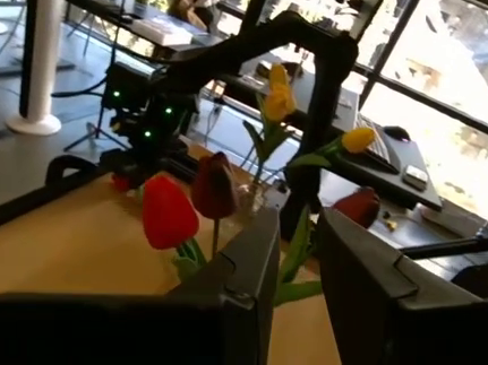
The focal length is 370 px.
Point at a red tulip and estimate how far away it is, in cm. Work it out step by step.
Position in the image: (169, 213)
Opposite edges: (151, 179), (179, 244)
Size in the image = √((179 - 151)² + (244 - 179)²) = 71 px
Actual size ≈ 4.5 cm
Depth = focal length · actual size / size in the image = 370 · 4.5 / 71 = 23.5 cm
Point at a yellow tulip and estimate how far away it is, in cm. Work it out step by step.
Position in the image: (358, 138)
Opposite edges: (347, 149), (368, 128)
Size in the image = √((368 - 347)² + (149 - 128)²) = 30 px
Actual size ≈ 4.2 cm
Depth = focal length · actual size / size in the image = 370 · 4.2 / 30 = 51.8 cm
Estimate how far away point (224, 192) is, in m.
0.246
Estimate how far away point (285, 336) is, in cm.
56.2
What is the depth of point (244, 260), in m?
0.072
